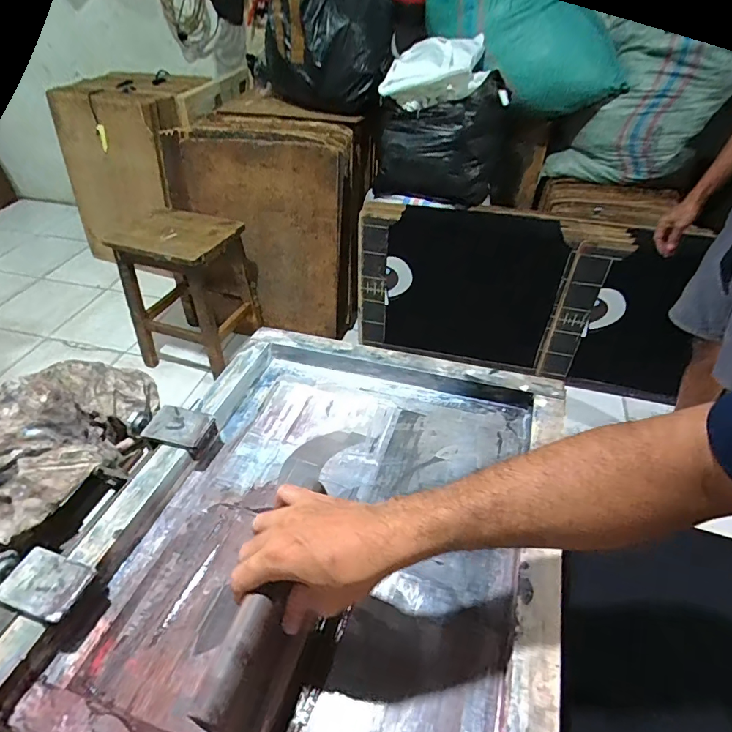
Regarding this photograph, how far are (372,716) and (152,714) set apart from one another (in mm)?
187

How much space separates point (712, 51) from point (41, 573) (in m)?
2.02

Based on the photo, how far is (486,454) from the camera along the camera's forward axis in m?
0.57

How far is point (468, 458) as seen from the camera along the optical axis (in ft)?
1.86

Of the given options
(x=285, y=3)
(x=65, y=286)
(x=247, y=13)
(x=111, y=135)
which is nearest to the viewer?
(x=285, y=3)

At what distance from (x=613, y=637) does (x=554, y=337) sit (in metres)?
1.34

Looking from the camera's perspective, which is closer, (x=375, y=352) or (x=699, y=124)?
(x=375, y=352)

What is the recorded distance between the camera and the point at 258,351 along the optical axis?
69.7cm

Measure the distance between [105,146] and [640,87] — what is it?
2244mm

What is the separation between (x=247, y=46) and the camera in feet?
6.40

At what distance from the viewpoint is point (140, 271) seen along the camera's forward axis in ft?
6.56

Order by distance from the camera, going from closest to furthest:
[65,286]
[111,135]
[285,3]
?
[285,3]
[111,135]
[65,286]

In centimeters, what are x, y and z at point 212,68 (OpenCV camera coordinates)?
(-72.3, -140.2, 211.6)

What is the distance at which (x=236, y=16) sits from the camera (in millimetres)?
1863

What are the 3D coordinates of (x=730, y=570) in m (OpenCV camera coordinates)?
(0.398, 0.223, 0.490)

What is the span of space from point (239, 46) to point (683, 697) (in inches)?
106.97

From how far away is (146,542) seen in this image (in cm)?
50.2

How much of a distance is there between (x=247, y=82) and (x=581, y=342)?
1823 millimetres

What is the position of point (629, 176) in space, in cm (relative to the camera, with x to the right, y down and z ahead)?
(99.5, -71.5, 169.8)

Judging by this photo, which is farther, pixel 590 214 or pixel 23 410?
pixel 590 214

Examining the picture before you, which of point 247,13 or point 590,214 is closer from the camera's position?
point 590,214

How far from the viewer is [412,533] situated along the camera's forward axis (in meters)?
0.32

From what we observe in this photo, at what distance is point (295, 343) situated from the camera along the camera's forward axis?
705 millimetres
